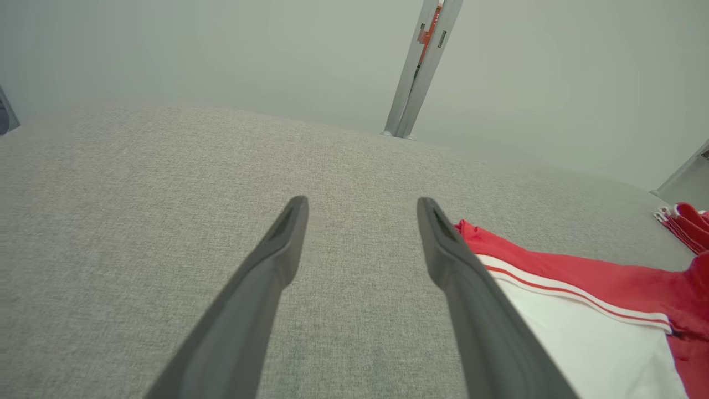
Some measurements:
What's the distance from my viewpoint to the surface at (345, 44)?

59.0 cm

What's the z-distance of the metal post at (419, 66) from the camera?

63.3 cm

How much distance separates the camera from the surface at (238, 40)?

57.4 cm

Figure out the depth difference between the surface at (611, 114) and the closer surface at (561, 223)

41.2 cm

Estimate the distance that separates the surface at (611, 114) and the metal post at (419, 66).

58.3 cm

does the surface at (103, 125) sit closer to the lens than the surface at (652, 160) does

yes

